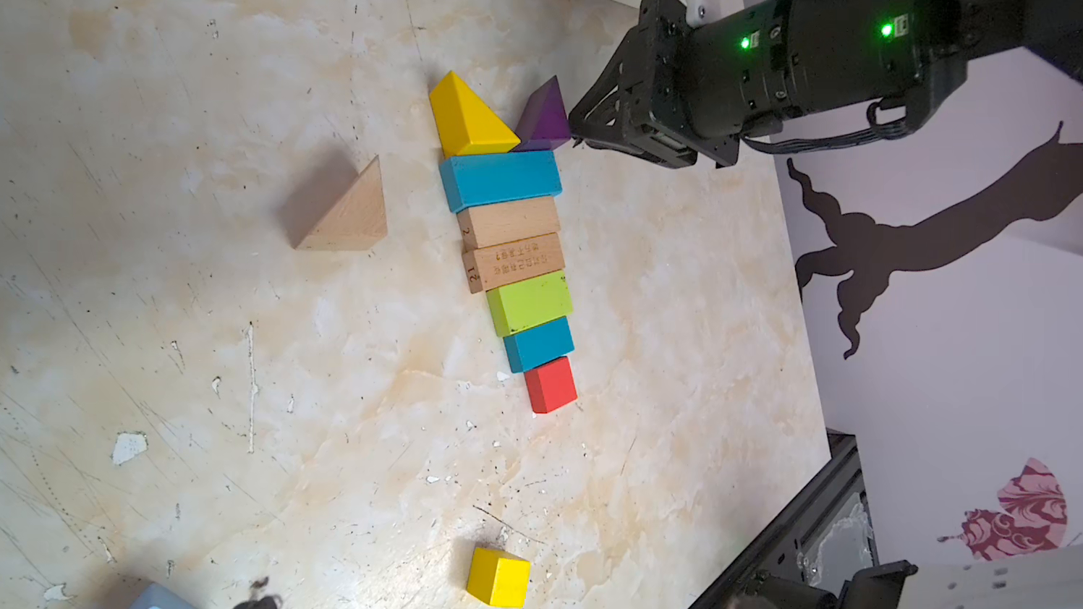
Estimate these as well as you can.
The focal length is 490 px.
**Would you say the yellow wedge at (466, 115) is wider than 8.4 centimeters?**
No.

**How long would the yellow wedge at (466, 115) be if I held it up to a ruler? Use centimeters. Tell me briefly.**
Probably 5.0 centimeters.

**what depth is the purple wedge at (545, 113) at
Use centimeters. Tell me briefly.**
32.6 centimeters from the camera.

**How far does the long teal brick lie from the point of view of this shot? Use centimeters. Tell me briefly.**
The camera is 31.5 centimeters from the long teal brick.

